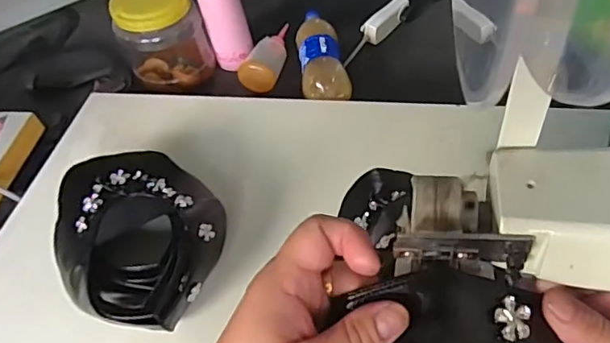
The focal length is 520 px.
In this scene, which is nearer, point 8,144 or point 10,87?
point 8,144

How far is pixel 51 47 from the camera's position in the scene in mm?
1039

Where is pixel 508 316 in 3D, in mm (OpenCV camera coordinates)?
(101, 71, 250)

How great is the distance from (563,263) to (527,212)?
0.03 meters

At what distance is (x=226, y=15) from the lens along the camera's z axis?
0.94 metres

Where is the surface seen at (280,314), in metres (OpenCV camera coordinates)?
(-0.008, 0.062, 0.246)

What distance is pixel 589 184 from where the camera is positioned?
222 mm

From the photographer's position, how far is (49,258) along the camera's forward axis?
0.71m

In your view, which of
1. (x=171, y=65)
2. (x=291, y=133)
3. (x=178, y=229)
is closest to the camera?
(x=178, y=229)

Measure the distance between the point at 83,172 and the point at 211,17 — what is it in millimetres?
363

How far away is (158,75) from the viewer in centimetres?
97.8

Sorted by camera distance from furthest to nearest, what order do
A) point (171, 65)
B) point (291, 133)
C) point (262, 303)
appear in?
point (171, 65)
point (291, 133)
point (262, 303)

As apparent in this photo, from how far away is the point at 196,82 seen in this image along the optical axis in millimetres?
948

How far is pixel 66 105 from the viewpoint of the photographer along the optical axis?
3.168 feet

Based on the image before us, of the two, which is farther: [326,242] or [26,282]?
[26,282]

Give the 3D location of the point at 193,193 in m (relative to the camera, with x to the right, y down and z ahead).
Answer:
(-0.128, 0.023, 0.694)

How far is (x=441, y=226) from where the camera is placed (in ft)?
0.80

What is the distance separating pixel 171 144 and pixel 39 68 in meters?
0.34

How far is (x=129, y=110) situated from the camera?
33.46 inches

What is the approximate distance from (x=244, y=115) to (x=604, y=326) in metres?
0.60

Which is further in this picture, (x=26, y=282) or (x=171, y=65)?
(x=171, y=65)

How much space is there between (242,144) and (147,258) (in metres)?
0.20

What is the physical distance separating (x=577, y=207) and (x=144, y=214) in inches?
21.42
